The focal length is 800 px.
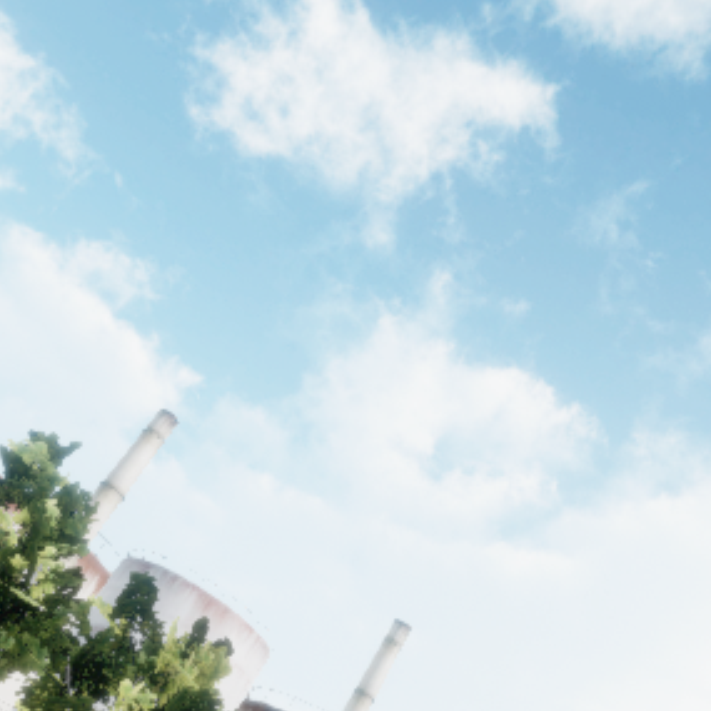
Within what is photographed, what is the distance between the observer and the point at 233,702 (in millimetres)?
51798

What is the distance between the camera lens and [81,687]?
23830 millimetres

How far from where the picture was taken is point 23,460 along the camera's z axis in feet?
75.3

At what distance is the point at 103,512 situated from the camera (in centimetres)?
4917

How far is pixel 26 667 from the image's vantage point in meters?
21.6

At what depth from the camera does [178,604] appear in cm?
5069

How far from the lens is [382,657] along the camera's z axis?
59055 millimetres

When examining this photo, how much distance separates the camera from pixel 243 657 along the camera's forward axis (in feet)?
170

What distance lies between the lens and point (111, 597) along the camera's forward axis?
171ft
